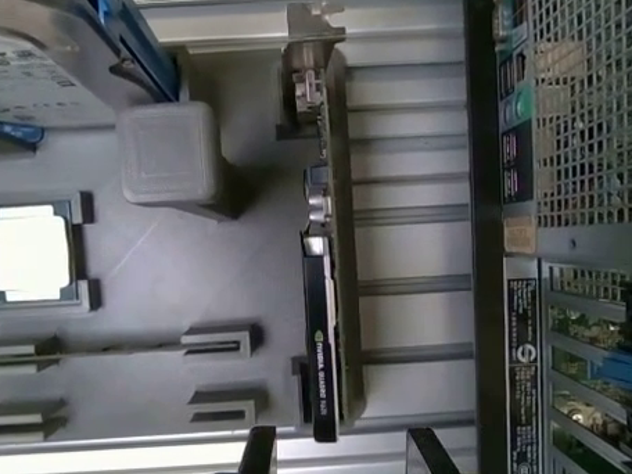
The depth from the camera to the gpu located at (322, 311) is 22 centimeters.
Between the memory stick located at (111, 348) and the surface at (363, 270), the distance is 15 centimeters.
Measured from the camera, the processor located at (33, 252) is 28 centimeters away.
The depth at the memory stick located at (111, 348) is 29 centimeters.
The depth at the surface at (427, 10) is 31 centimeters.
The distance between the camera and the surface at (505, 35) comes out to 27 centimeters.
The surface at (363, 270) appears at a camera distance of 31 centimeters.
